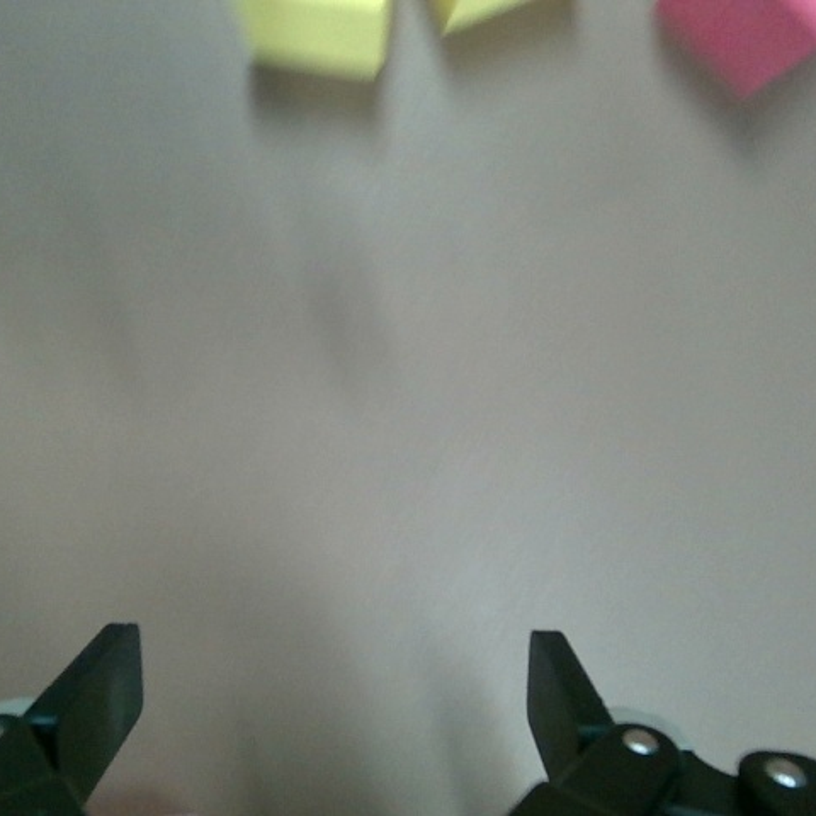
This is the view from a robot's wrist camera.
### To slide the yellow block at <335, 38> toward the pink block at <748, 41>, which way should I push it, right or left, from the camera's view?
[A] left
[B] right
[B]

### If a pointer moved straight across the picture from right to left, would it pass the yellow block at <335, 38> before the pink block at <748, 41>?
[A] yes
[B] no
[B]

